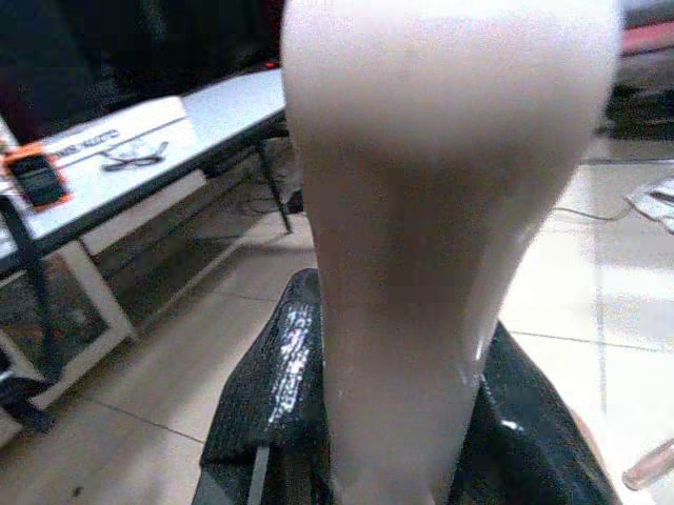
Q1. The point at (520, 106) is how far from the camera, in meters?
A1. 0.042m.

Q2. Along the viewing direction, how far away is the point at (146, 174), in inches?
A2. 24.8in.

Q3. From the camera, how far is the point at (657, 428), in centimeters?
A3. 78.8cm.

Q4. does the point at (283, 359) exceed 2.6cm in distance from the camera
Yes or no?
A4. Yes.

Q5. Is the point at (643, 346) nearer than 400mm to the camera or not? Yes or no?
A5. No.

